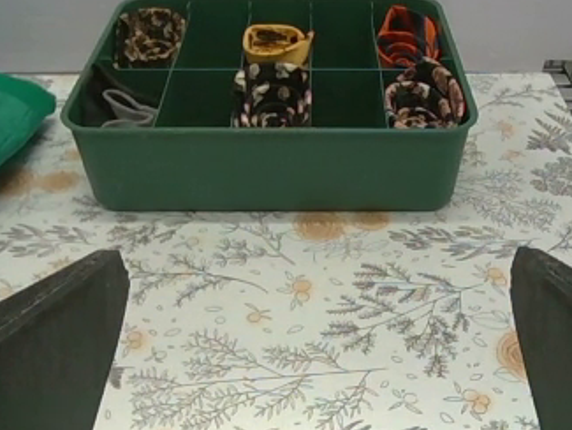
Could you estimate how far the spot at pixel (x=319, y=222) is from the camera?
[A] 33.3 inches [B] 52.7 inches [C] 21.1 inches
C
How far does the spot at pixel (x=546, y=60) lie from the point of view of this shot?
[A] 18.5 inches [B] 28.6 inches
B
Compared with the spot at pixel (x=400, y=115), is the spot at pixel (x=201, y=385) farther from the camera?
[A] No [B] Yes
A
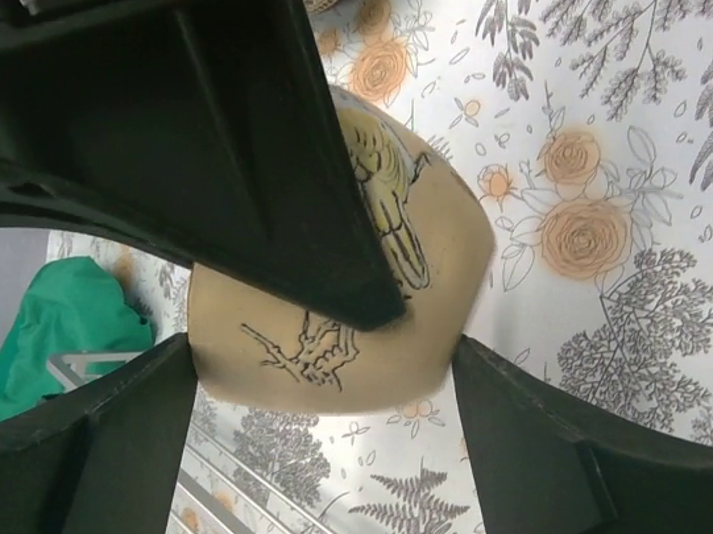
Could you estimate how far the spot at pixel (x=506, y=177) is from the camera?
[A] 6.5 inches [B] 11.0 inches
B
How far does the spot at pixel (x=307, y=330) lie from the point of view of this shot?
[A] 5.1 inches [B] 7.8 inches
A
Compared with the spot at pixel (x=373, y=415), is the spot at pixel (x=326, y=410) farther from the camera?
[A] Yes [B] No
B
